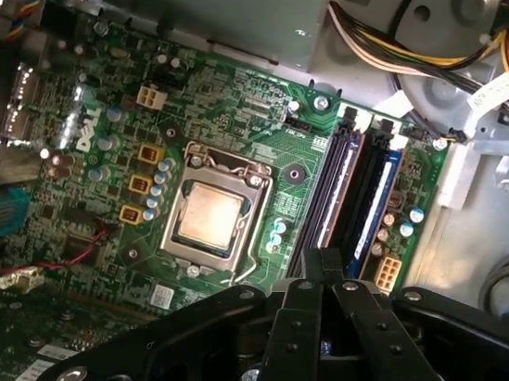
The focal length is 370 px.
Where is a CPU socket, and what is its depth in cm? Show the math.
Location: (220, 204)
Edge pixels: (200, 265), (233, 154)
Size in the image = √((233 − 200)² + (265 − 154)²) = 116 px
True size ≈ 6.7 cm
Depth = focal length × true size ÷ size in the image = 370 × 6.7 ÷ 116 = 21.4 cm
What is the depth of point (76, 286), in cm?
21.7
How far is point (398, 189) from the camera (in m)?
0.210
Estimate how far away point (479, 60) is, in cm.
20.9
